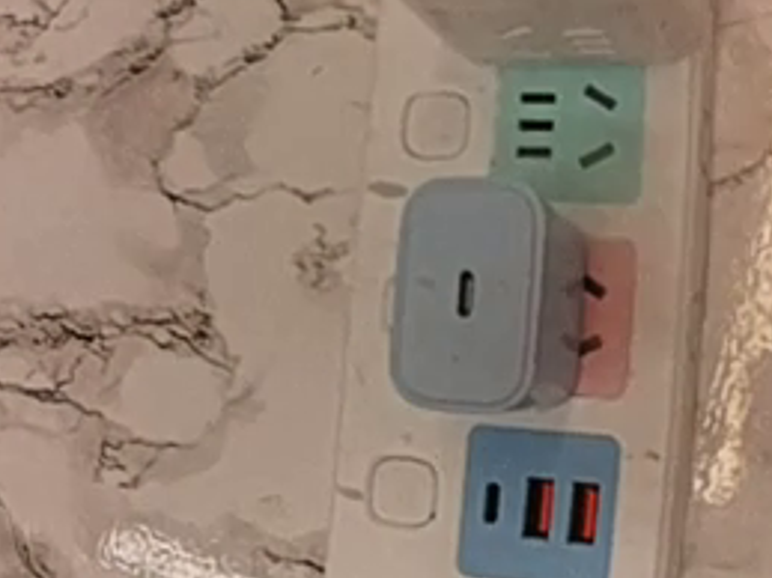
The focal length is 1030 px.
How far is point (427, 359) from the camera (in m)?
0.185
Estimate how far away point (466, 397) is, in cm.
18.1
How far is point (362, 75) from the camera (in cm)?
27.7
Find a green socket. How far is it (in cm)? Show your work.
Position in the image: (573, 132)
Endpoints: (496, 137), (642, 137)
Size in pixels = 642 - 496 = 146 px
Physical size ~ 3.3 cm
Distance = focal length * physical size / size in pixels = 1030 * 3.3 / 146 = 23.3 cm
